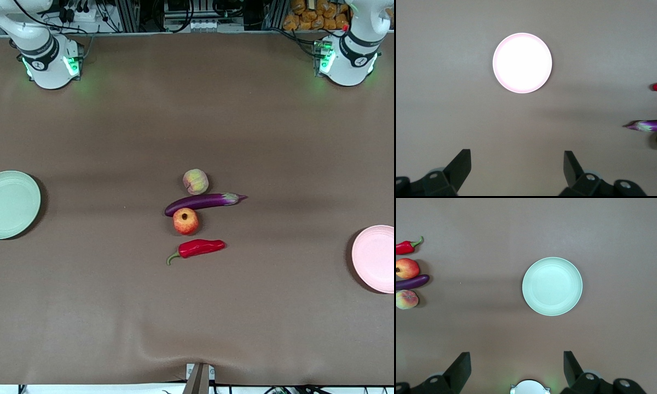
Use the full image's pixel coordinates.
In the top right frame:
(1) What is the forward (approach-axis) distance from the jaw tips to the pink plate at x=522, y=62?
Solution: 39.9cm
